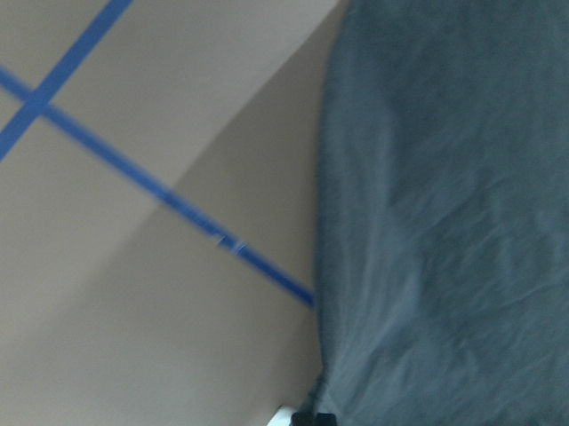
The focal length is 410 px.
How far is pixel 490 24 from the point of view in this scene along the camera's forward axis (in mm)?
289

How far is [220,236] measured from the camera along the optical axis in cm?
28.3

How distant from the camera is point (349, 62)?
28.0 cm

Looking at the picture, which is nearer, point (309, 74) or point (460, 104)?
point (309, 74)

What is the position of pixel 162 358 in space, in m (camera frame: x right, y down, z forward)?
(-0.085, 0.099, 0.287)

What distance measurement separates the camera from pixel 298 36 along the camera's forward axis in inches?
10.68

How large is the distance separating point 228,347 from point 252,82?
185 millimetres

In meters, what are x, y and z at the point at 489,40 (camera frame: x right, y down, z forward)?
(0.144, -0.123, 0.290)

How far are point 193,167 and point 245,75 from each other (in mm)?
69

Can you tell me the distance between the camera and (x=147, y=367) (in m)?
0.285

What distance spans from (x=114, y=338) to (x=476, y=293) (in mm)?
259

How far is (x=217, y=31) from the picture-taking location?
261mm

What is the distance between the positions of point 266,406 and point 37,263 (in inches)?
7.33

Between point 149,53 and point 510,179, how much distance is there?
265mm

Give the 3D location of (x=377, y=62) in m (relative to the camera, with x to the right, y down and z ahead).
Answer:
(0.063, -0.105, 0.283)

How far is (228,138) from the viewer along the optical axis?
27.3 cm

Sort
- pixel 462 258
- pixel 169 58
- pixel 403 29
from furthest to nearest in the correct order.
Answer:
pixel 462 258
pixel 403 29
pixel 169 58

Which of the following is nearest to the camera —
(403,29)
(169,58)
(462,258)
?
(169,58)

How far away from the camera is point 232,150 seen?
27.4 centimetres

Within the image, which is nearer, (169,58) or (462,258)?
(169,58)

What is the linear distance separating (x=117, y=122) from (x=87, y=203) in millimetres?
54

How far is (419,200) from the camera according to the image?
0.293 m
